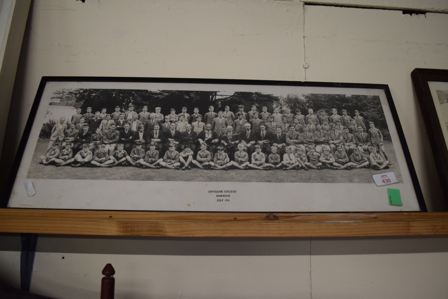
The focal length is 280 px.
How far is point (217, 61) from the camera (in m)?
0.64
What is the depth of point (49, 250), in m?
0.54
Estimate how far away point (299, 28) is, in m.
0.66
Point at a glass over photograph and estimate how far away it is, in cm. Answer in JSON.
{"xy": [213, 148], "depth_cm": 55.6}
